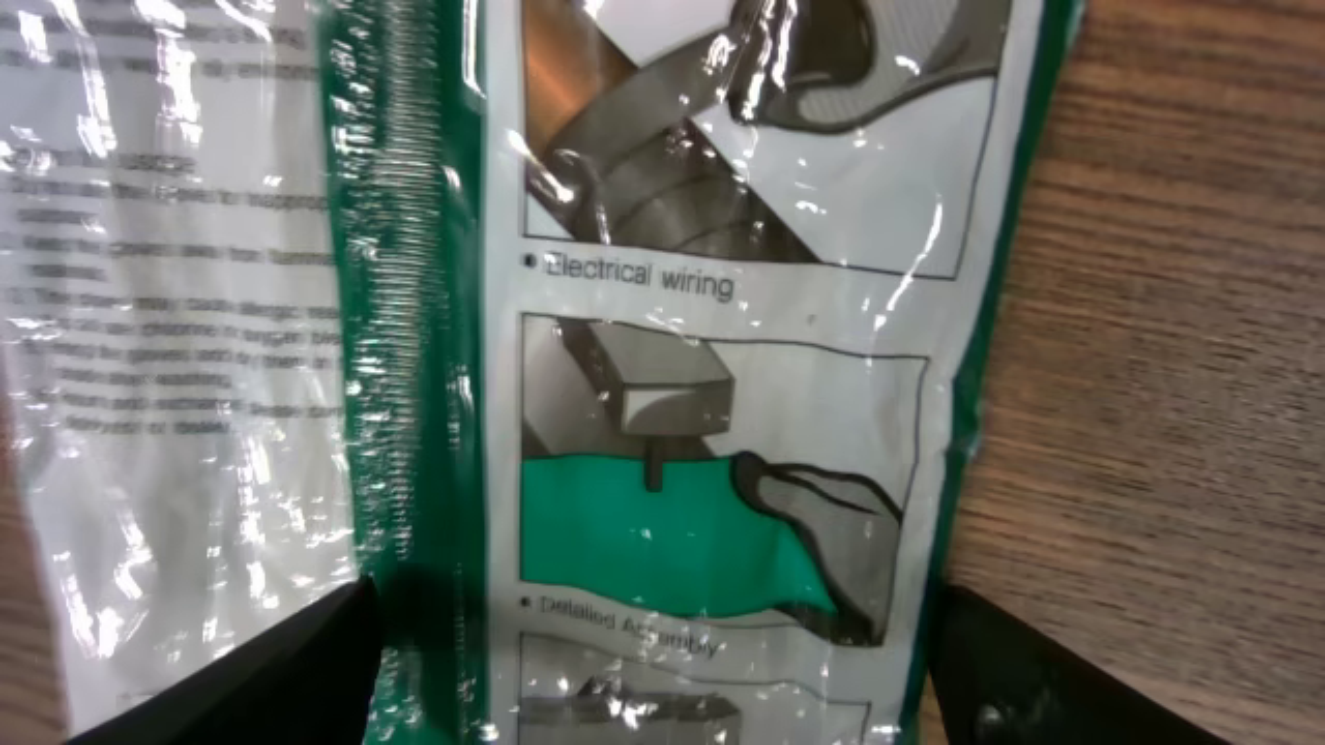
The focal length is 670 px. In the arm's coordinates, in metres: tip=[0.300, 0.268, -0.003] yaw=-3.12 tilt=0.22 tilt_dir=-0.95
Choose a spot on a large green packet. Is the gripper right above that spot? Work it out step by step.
Large green packet: at (678, 195)
Going straight down, the gripper lands at: (654, 616)
Offset right in the picture ≈ 0.003 m
Offset up in the picture ≈ 0.058 m
Picture right, in the arm's axes = (cos(yaw), sin(yaw)) = (cos(-3.12), sin(-3.12)) = (-1.000, -0.022)
Picture up, in the arm's axes = (-sin(yaw), cos(yaw)) = (0.022, -1.000)
Move = offset right × picture right + offset up × picture up = 0.003 × (-1.000, -0.022) + 0.058 × (0.022, -1.000) = (-0.002, -0.058) m
New position = tip + move = (0.300, 0.268) + (-0.002, -0.058) = (0.298, 0.210) m
Length of the move = √((-0.002)² + (-0.058)²) = 0.058 m
Lined up (within 0.02 m)? 0.058 ≥ 0.02, so no
